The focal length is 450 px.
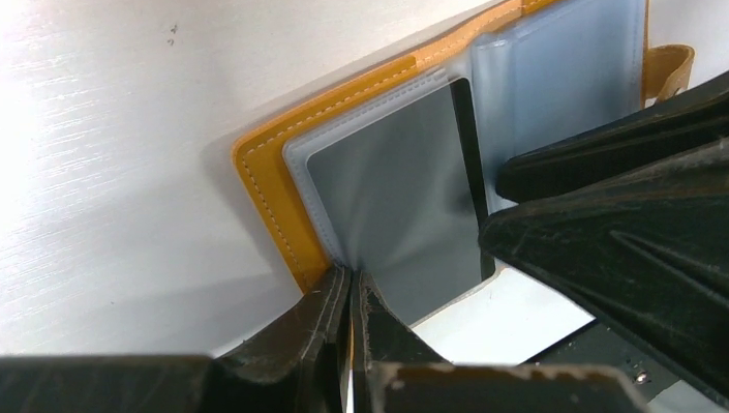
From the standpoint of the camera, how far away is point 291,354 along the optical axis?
0.254 ft

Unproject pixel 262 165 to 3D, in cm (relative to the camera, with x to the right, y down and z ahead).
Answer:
(-2.8, -1.1, 12.3)

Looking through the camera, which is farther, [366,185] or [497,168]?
[497,168]

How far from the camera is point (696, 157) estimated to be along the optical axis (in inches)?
4.15

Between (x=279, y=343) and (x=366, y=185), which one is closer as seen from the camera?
(x=279, y=343)

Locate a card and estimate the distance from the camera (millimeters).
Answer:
(397, 203), 143 millimeters

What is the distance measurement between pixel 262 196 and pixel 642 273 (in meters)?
0.10

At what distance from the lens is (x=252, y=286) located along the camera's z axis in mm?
140

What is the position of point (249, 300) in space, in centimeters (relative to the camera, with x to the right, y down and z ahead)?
(-3.7, 3.0, 14.1)

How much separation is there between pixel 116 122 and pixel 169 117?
0.01 m

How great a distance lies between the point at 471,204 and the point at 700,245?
6.9 centimetres

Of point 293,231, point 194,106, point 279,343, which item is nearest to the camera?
point 279,343

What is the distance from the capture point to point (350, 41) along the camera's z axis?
123 millimetres

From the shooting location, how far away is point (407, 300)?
16.3 cm

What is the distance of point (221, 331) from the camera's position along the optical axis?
0.463 ft

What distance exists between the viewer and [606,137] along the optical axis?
0.14m

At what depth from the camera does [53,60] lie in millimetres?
96

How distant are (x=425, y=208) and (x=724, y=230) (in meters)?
0.08
